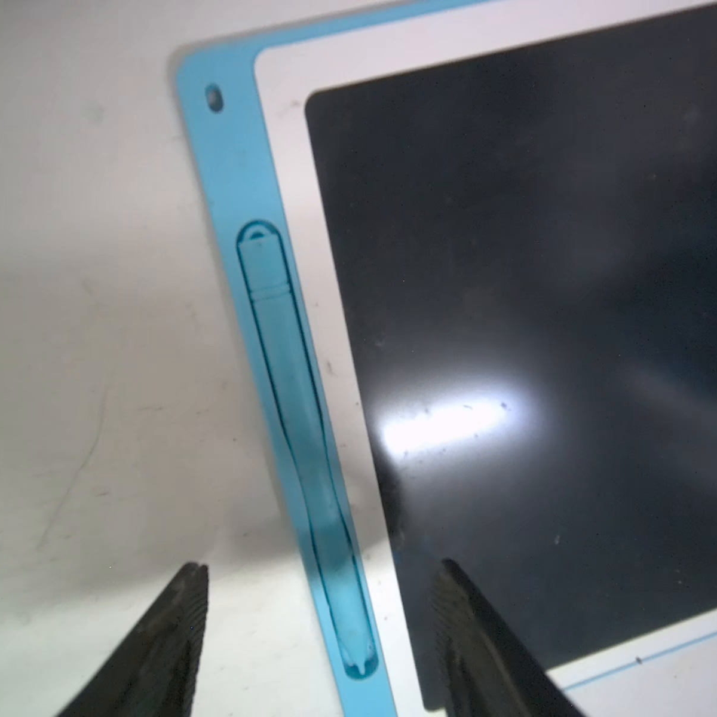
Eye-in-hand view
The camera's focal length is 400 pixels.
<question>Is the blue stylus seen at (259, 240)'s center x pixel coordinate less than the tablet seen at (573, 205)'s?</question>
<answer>yes</answer>
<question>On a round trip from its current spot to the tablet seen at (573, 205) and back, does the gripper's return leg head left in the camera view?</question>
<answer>yes</answer>
